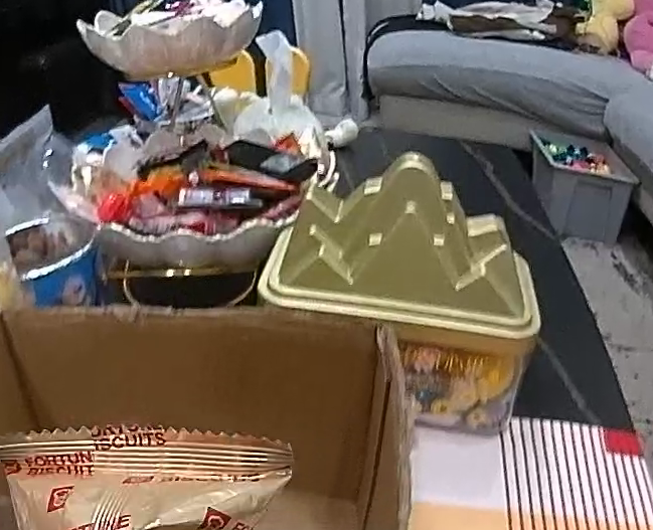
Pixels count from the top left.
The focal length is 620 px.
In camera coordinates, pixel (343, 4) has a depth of 2.453m.
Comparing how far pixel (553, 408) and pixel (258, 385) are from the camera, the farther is pixel (553, 408).
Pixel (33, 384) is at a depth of 0.355m.
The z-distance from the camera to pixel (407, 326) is 0.428m.
